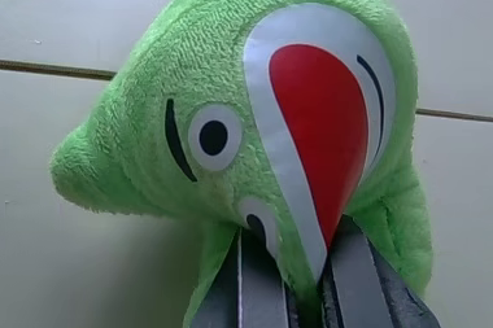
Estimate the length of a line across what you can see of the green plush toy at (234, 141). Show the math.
Actual size ≈ 7.0 cm
Edges: (53, 171), (413, 113)
Size in pixels = sqrt((413 - 53)^2 + (171 - 113)^2) = 365 px
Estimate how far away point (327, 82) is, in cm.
8.1
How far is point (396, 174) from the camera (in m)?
0.101
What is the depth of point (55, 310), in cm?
10.9
